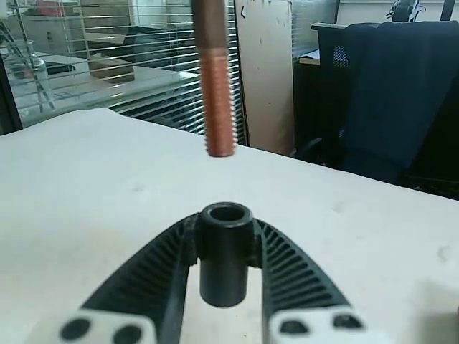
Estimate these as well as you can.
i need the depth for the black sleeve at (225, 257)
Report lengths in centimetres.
12.1 centimetres
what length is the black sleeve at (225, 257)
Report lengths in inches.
1.7 inches
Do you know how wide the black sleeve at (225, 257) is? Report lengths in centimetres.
2.1 centimetres
